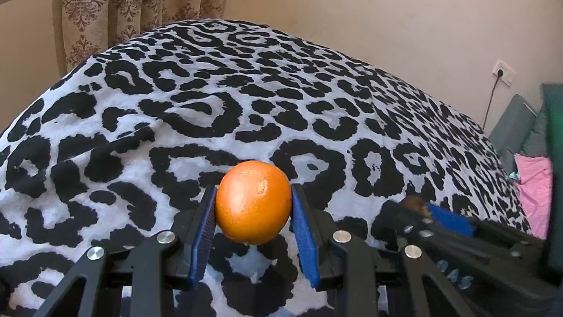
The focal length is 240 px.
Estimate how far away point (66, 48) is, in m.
0.468
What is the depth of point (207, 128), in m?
0.212
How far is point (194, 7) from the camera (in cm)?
80.4
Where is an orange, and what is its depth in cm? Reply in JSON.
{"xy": [252, 204], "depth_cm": 10.0}
